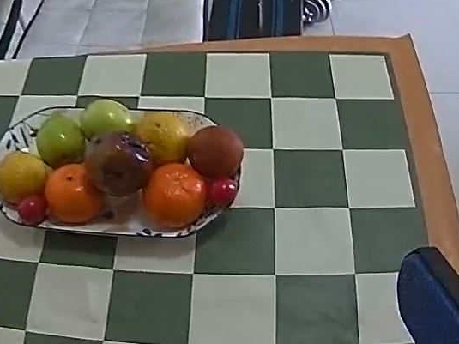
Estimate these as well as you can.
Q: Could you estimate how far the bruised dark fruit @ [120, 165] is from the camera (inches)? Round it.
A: roughly 19 in
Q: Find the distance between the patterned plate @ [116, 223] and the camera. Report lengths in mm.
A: roughly 533 mm
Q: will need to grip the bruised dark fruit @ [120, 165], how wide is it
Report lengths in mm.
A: roughly 61 mm
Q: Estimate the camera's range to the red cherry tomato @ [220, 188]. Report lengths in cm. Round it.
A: roughly 51 cm
